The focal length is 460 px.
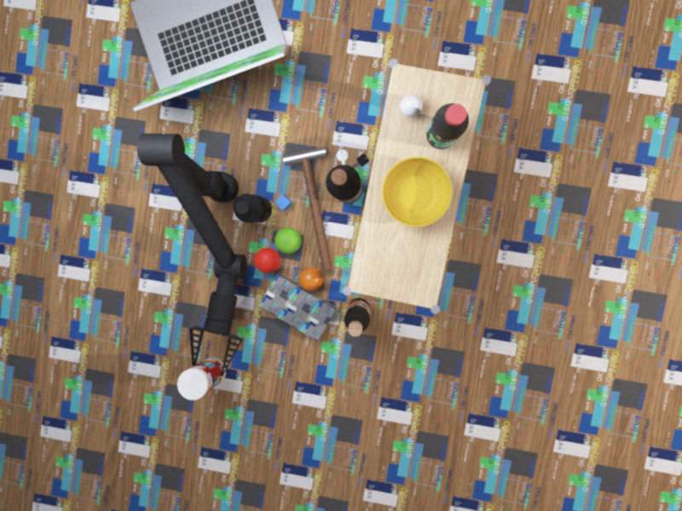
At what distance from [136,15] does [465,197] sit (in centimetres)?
96.1

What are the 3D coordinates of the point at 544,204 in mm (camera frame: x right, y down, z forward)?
(509, -127, 1143)

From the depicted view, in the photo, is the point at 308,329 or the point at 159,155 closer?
the point at 159,155

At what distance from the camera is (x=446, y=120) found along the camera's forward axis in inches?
28.06

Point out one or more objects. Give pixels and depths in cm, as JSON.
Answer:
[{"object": "bowl", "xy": [417, 192], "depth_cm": 85.8}, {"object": "bottle", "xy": [447, 125], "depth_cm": 71.7}, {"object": "box", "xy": [297, 307], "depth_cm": 117.0}]

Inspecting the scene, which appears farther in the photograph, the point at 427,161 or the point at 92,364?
the point at 92,364

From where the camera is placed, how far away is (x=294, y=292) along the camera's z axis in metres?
1.168

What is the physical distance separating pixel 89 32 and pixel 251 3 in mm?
440

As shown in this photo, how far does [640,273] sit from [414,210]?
68.0 cm

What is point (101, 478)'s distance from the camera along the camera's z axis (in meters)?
1.285

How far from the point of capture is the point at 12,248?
1.256m

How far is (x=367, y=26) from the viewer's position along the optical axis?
1.145m

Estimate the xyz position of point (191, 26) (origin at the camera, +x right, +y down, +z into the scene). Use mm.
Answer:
(-382, -584, 1164)

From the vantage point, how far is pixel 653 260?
1.133 metres

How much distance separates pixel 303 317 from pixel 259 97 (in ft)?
1.894

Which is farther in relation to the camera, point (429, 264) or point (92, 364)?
point (92, 364)

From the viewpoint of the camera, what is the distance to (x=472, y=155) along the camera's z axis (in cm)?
114.7

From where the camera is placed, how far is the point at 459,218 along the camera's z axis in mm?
1161
